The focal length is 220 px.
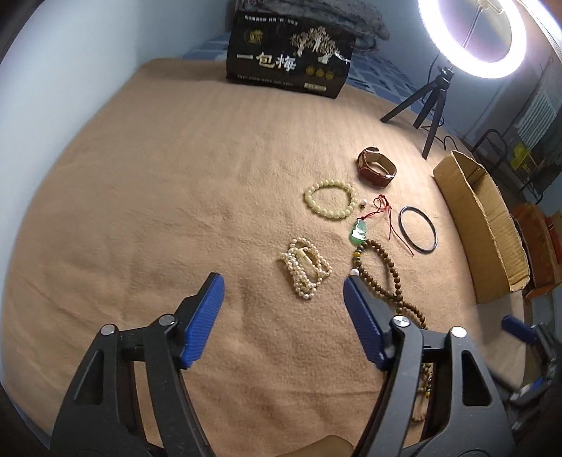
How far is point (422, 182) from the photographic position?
303 mm

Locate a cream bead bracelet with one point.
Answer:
(330,199)

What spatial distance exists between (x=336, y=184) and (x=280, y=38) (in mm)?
295

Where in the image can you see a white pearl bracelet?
(305, 268)

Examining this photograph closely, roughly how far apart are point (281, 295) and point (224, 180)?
13.2cm

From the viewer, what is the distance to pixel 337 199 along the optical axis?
244 mm

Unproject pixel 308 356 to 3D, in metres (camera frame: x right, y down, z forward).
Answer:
(0.022, 0.111, 0.151)

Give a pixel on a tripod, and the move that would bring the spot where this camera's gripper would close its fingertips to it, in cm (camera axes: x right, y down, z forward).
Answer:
(439,88), offset (31.0, -29.6, 14.7)

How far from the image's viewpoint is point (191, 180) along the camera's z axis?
216mm

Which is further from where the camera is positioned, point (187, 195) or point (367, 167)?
point (367, 167)

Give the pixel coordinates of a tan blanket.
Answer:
(141, 197)

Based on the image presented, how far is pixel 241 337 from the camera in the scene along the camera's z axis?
0.496 feet

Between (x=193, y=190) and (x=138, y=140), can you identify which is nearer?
(x=193, y=190)

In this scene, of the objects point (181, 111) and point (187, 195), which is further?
point (181, 111)

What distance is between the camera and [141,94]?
0.29m

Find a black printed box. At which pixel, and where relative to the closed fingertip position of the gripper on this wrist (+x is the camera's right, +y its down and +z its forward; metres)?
(290, 60), offset (0.016, -0.333, 0.189)

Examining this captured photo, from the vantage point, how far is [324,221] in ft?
0.73

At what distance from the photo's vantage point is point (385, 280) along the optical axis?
0.651 ft

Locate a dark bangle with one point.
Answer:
(419, 229)

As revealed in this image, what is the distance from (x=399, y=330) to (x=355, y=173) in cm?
23.9

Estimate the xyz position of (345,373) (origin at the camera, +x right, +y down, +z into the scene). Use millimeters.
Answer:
(55, 131, 147)

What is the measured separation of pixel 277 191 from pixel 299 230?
51mm

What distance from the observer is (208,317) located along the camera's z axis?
8.6cm
